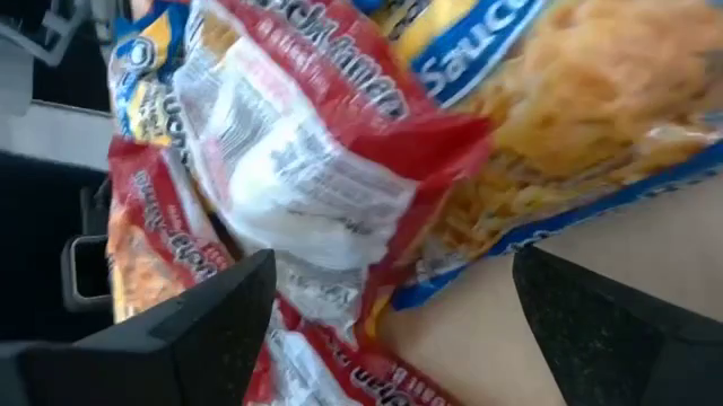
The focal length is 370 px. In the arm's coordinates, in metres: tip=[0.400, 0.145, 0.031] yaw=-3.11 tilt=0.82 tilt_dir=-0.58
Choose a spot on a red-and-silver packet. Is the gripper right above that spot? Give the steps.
Red-and-silver packet: pixel (305, 169)
Going straight down, the gripper lands at: (401, 263)
Offset right in the picture ≈ -0.004 m
Offset up in the picture ≈ 0.025 m
Picture right, in the arm's axes = (cos(yaw), sin(yaw)) = (cos(-3.11), sin(-3.11)) = (-1.000, -0.032)
Picture up, in the arm's axes = (-sin(yaw), cos(yaw)) = (0.032, -1.000)
Move = offset right · picture right + offset up · picture up = -0.004 · (-1.000, -0.032) + 0.025 · (0.032, -1.000) = (0.005, -0.025) m
New position = tip + move = (0.400, 0.145) + (0.005, -0.025) = (0.405, 0.120) m
Length of the move = √(0.005² + (-0.025)²) = 0.025 m
Lined up (within 0.02 m)? 0.025 ≥ 0.02, so no
